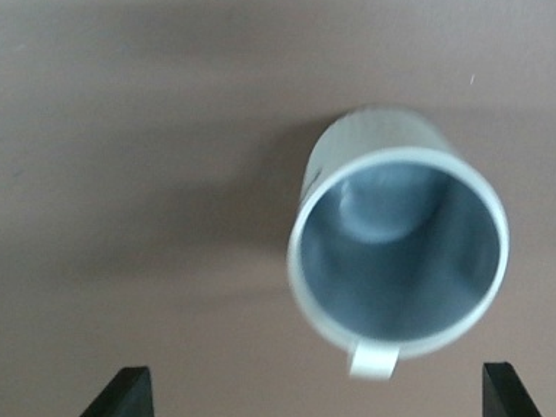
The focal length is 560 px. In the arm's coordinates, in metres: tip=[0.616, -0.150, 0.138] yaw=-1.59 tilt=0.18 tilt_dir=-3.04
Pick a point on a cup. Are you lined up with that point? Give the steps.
Cup: pixel (399, 234)
Where the gripper would land: (327, 203)
Gap right in the image: about 0.038 m
Gap up in the image: about -0.020 m
Image right, in the arm's axes = (cos(yaw), sin(yaw)) = (cos(-1.59), sin(-1.59)) = (-0.019, -1.000)
Image up, in the arm's axes = (-sin(yaw), cos(yaw)) = (1.000, -0.019)
Move = gap right * image right + gap up * image up = 0.038 * (-0.019, -1.000) + (-0.020) * (1.000, -0.019) = (-0.021, -0.038) m
Goal = tip + move = (0.616, -0.150) + (-0.021, -0.038) = (0.595, -0.188) m
Distance to move = sqrt((-0.021)^2 + (-0.038)^2) = 0.043 m
Lined up (within 0.02 m)? 0.043 >= 0.02, so no
